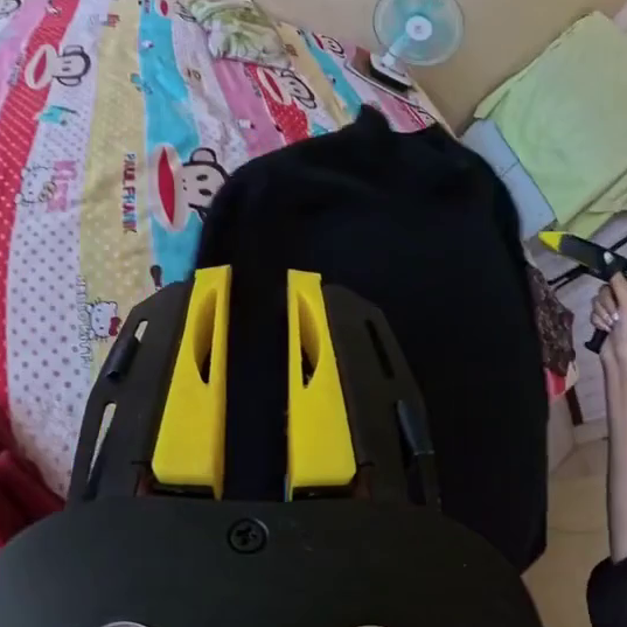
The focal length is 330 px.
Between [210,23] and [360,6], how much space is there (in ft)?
2.433

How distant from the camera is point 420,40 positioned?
39.89 inches

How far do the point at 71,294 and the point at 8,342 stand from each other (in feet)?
0.364

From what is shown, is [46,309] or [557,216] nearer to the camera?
[46,309]

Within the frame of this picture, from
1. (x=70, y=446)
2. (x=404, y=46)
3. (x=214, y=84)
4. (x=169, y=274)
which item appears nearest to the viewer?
(x=70, y=446)

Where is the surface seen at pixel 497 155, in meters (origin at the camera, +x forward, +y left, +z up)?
(1.805, -1.225, 0.965)

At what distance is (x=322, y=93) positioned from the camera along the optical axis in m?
0.920

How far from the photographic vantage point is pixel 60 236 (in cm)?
38.7

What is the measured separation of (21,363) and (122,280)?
18.4 centimetres

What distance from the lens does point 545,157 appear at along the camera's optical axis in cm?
157.2

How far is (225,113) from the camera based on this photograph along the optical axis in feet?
2.200

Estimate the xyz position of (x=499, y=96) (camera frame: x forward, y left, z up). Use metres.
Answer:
(1.668, -1.263, 1.341)

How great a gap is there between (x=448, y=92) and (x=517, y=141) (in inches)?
20.76

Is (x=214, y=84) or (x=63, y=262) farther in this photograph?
(x=214, y=84)

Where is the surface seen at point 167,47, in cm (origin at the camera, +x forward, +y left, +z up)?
(68.7, 40.2, 77.0)

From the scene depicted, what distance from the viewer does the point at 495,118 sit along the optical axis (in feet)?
5.702

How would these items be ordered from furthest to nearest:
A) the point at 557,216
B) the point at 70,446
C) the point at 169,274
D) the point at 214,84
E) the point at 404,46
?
the point at 557,216 → the point at 404,46 → the point at 214,84 → the point at 169,274 → the point at 70,446

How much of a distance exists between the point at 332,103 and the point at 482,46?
133.3 cm

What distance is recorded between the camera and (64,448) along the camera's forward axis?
30.0 cm

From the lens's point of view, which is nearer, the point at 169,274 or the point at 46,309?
the point at 46,309

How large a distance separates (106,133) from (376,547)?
0.708 metres

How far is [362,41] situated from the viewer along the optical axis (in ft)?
4.036

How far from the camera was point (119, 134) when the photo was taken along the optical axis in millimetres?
501
